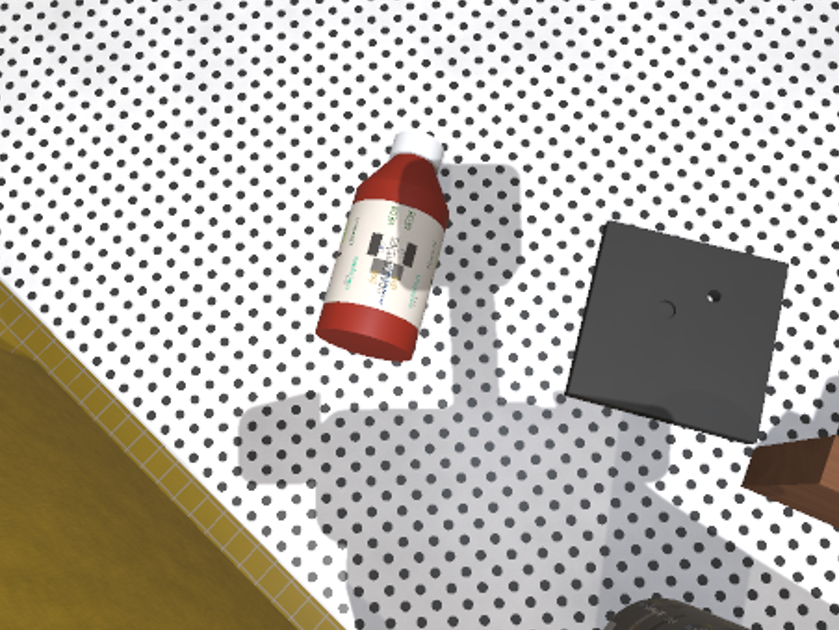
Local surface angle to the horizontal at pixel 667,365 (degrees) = 0
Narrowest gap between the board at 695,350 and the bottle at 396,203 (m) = 0.090
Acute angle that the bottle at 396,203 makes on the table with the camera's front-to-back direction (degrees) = 15
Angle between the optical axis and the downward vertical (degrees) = 16
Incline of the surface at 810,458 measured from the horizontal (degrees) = 90
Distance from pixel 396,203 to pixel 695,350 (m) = 0.187
